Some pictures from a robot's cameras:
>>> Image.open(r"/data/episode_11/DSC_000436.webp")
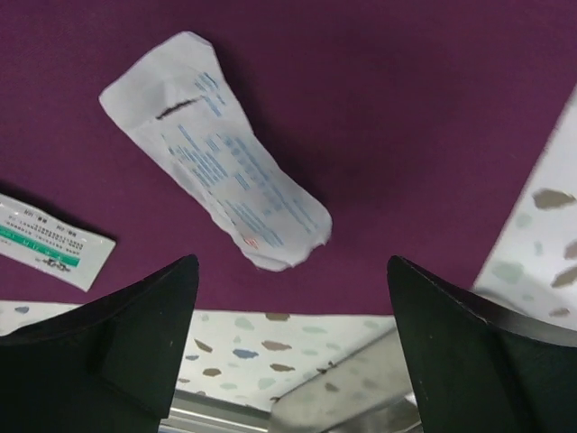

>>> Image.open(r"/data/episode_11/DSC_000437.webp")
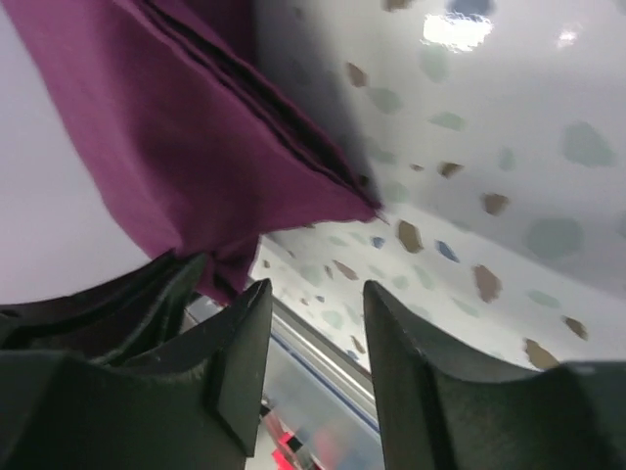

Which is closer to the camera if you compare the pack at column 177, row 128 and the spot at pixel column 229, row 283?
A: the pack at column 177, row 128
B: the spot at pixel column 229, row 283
A
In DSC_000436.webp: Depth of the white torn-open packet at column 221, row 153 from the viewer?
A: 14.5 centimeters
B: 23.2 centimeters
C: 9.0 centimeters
A
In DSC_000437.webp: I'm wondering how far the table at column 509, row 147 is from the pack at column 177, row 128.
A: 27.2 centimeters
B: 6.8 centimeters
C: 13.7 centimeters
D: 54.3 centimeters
C
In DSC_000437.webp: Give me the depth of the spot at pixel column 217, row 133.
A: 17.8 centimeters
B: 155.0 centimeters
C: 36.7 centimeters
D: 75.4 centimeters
A
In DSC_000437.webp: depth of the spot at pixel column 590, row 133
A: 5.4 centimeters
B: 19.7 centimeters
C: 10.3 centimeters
C
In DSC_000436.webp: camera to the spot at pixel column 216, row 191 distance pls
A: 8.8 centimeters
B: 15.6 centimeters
B
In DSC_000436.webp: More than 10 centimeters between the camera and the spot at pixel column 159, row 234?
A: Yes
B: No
A
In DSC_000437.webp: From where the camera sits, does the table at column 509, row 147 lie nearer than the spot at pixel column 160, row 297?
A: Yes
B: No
A
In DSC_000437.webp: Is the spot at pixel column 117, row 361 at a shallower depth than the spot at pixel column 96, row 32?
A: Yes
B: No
B
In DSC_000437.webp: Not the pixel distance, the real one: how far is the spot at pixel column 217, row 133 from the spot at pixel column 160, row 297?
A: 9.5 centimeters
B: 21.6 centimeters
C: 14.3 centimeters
A
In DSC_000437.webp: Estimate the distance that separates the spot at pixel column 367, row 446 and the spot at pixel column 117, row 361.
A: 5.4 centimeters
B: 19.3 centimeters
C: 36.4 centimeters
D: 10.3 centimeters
C
